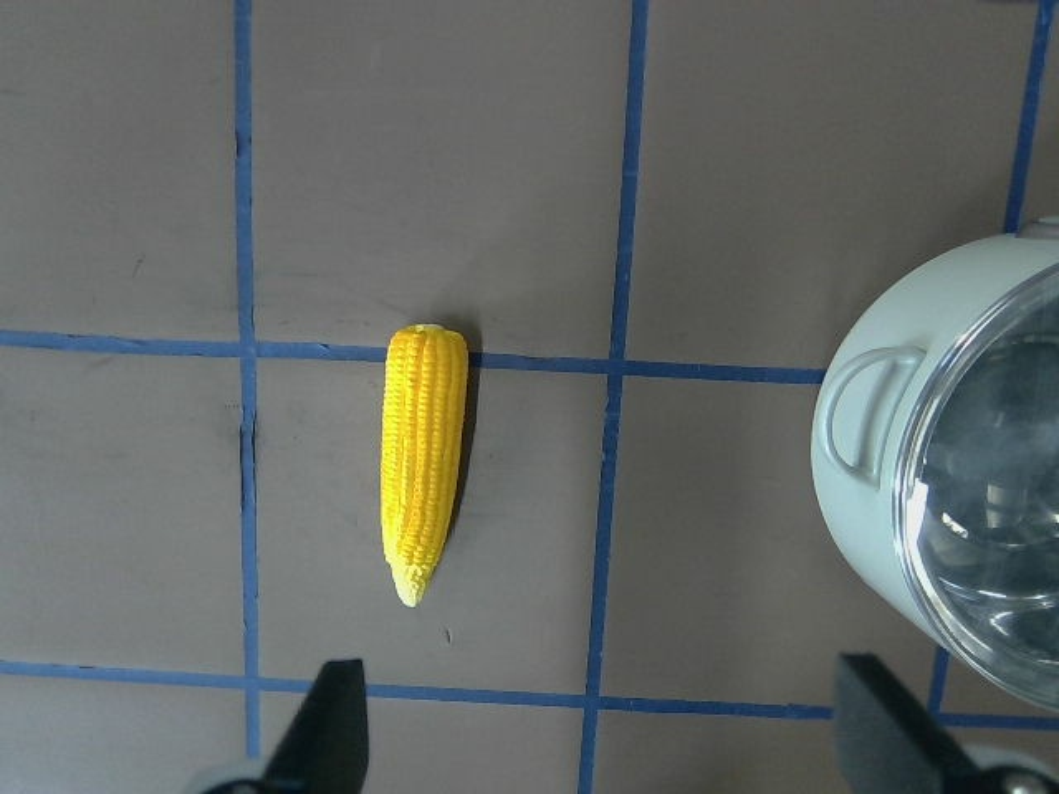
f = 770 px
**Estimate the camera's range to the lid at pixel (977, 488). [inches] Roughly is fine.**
Looks like 18 inches.

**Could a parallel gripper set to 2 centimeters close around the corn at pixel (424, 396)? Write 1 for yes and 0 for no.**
0

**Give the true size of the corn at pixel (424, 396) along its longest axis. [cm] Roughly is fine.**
That's around 18 centimeters.

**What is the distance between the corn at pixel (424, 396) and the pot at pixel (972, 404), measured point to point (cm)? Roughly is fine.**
Around 33 centimeters, point to point.

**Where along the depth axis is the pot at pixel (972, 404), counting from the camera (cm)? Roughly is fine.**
46 centimeters.

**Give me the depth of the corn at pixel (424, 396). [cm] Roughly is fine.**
It's roughly 46 centimeters from the lens.

